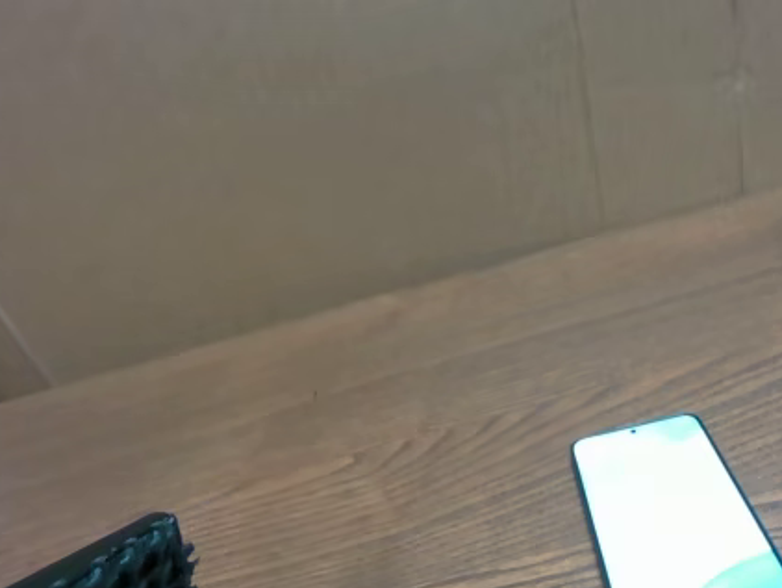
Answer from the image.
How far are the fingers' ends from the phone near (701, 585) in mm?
200
